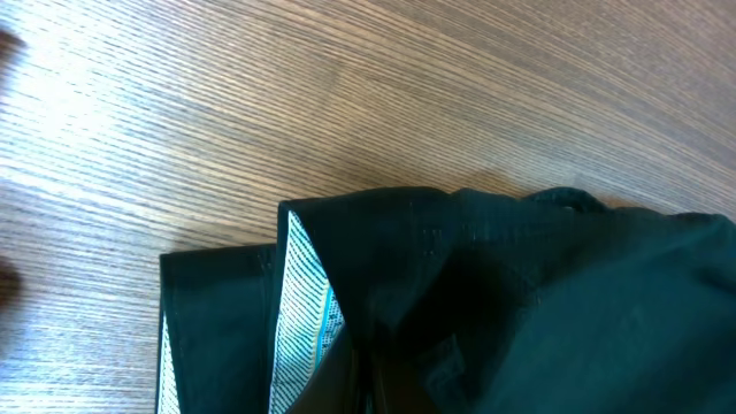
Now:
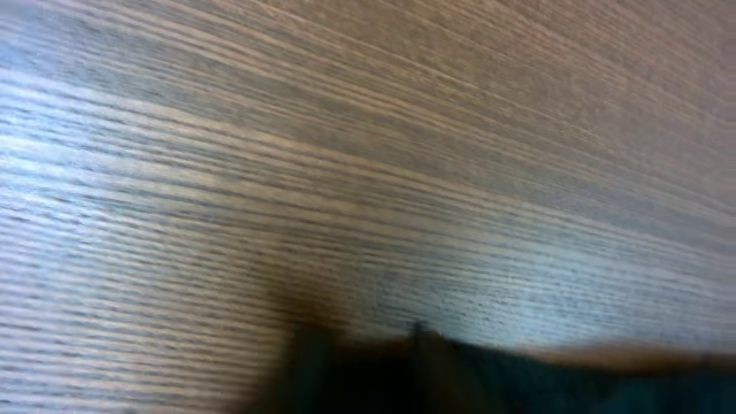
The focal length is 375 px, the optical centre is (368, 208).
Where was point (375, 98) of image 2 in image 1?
out of view
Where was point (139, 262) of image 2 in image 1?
[188, 27]
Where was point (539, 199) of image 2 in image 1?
[454, 35]
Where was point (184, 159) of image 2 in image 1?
out of view
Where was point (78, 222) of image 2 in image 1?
out of view
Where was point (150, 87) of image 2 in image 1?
out of view
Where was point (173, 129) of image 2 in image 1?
out of view
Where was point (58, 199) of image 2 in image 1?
out of view
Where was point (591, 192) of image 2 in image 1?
[497, 38]
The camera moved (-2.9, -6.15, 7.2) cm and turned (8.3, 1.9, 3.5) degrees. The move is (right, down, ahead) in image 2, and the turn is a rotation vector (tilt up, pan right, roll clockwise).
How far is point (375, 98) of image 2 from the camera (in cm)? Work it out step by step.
In image 1: out of view, so can't triangulate
Depth by eye ≈ 11.5 cm
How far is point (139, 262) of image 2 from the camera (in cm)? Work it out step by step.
In image 1: (188, 27)
Lens distortion: small
With the camera's turn undone = (188, 27) rotated by (-8.3, -1.9, -3.5) degrees = (174, 99)
Shift in y = 99 - 262 = -163 px
Pixels from centre = 99 - 208 = -109 px
Depth = (focal length * move down - pixels from centre * move ahead) / shift = (375 * (-6.15) - (-109) * 7.2) / (-163) = (-2306.25 - (-784.8)) / (-163) = -1521.45 / (-163) = 9.3 cm
